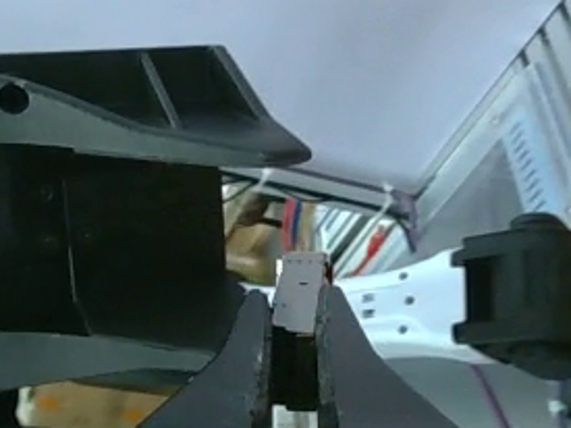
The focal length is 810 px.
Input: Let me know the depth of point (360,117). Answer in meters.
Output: about 0.798 meters
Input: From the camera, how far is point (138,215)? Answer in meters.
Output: about 0.251 meters
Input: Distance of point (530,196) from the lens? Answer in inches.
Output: about 27.2 inches
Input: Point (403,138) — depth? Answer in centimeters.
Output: about 82.7 centimeters
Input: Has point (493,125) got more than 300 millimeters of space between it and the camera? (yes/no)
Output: yes
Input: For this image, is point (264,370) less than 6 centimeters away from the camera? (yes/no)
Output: no
